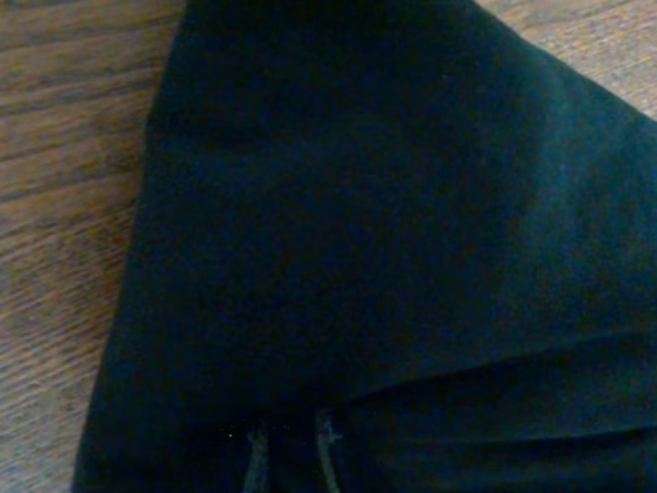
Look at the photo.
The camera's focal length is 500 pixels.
Operator: Tell me the distance from the viewpoint to point [346, 83].
a) 108 mm
b) 169 mm
Robot: a)
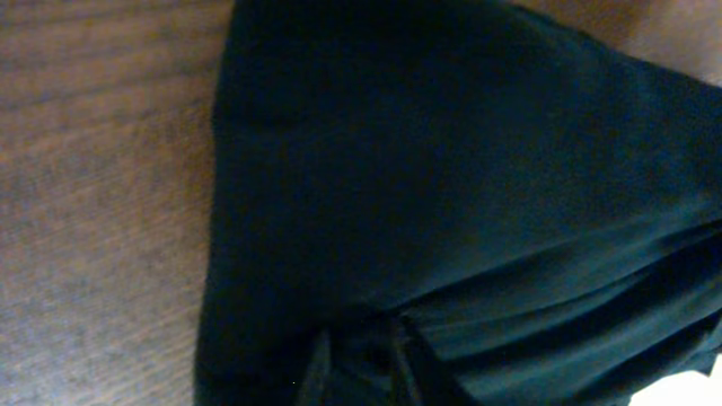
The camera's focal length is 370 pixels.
Operator: Tell me the distance from the viewpoint to point [477, 347].
a) 245 mm
b) 131 mm
Robot: b)
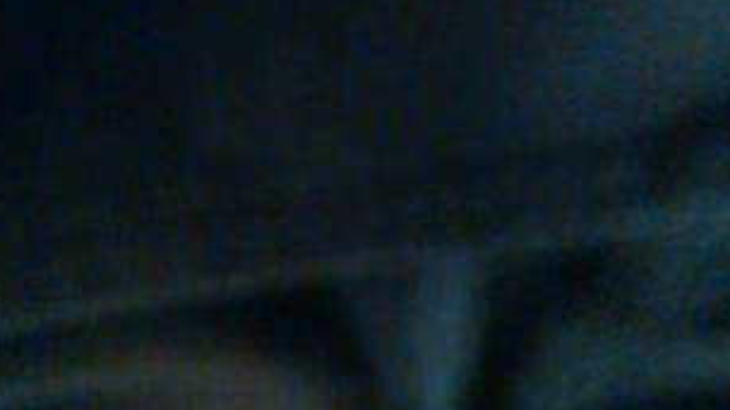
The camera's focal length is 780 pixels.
Operator: Tell me the distance from the viewpoint to point [34, 34].
a) 88 mm
b) 192 mm
Robot: a)
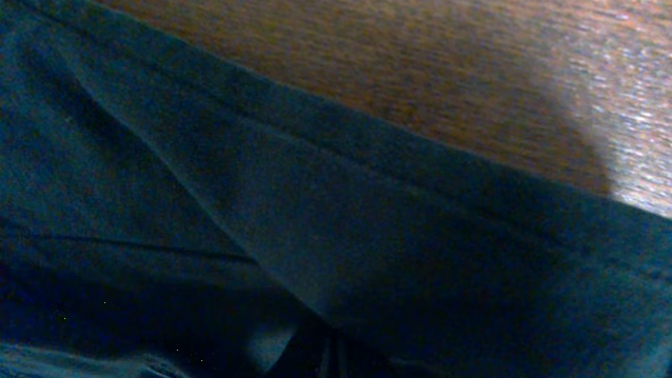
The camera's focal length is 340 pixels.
Operator: Tell me the distance from the viewpoint to point [567, 359].
a) 88 mm
b) 50 mm
Robot: a)
